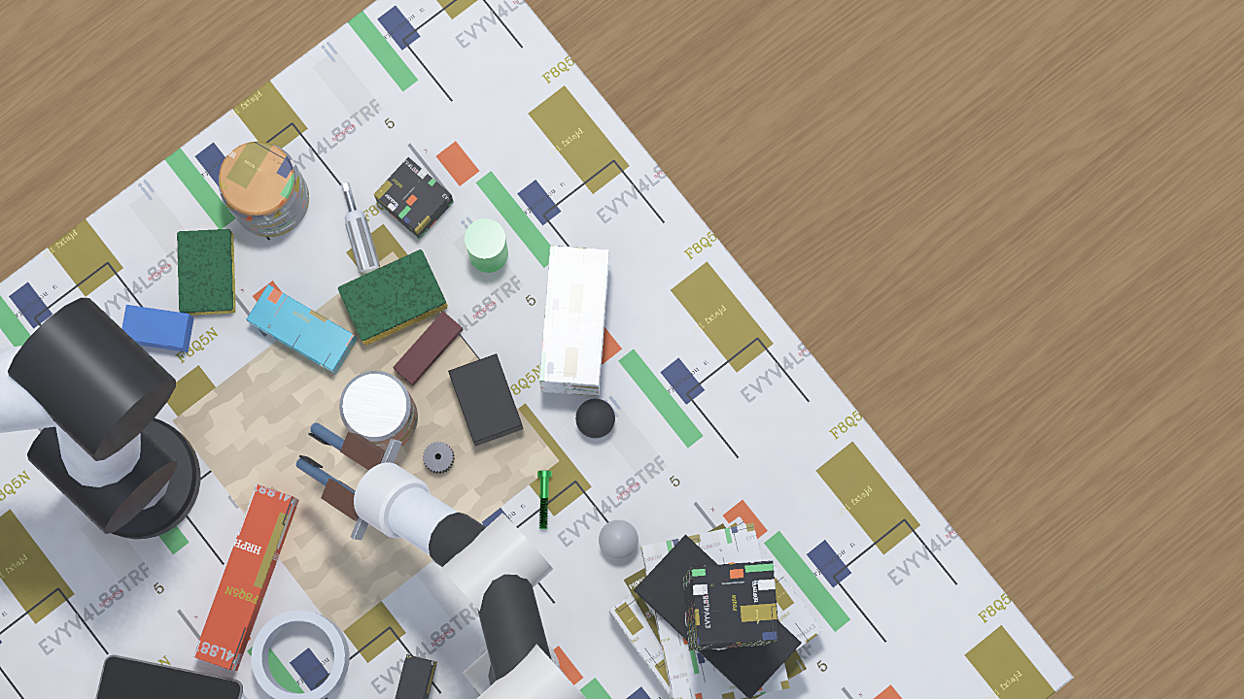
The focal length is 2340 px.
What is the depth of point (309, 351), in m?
2.512
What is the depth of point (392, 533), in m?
2.269
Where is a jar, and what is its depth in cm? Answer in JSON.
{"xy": [263, 188], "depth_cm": 245.8}
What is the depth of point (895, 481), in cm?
253.1
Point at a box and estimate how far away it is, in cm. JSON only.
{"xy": [413, 198], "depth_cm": 252.9}
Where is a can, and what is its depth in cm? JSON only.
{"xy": [378, 408], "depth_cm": 242.6}
